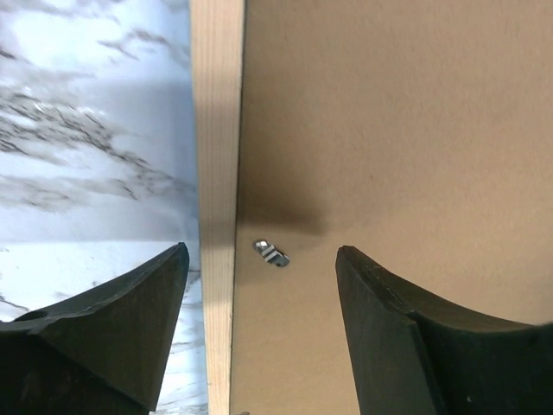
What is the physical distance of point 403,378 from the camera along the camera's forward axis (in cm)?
7.4

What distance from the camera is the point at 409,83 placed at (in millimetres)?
133

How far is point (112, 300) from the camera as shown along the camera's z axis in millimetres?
84

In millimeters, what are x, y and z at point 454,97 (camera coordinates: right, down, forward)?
(73, -48, 141)

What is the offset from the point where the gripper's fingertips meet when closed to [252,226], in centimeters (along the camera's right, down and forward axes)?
(-0.6, -1.2, 1.1)

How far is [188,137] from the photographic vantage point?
0.422 ft

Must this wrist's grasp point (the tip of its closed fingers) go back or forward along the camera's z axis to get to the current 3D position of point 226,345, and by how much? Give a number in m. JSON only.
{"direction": "forward", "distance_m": 0.052}

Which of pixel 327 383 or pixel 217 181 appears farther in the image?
pixel 327 383

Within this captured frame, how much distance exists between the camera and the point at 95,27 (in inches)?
3.97

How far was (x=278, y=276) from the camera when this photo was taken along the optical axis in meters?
0.185

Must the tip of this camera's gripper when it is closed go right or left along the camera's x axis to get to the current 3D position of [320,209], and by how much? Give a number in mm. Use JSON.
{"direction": "right", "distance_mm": 27}

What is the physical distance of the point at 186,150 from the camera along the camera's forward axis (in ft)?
0.432

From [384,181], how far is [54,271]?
0.159 meters

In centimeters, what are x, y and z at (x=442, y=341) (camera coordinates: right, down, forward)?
(2.8, 2.2, 5.6)

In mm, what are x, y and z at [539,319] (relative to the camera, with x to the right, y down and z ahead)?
(220, 91, 282)

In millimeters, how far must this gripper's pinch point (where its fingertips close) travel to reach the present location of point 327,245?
43

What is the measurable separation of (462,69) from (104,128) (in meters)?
0.139

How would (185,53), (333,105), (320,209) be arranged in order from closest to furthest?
1. (185,53)
2. (333,105)
3. (320,209)

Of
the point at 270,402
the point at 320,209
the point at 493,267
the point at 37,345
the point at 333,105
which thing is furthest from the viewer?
the point at 270,402

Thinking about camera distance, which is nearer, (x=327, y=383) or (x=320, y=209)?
(x=320, y=209)

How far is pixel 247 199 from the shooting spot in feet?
0.492

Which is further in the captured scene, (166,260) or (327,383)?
(327,383)

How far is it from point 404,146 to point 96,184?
131 mm

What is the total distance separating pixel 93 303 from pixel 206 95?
0.239 feet

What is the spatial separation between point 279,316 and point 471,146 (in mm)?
140

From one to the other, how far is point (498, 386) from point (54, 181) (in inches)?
5.79

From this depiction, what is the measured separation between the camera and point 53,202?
0.134 metres
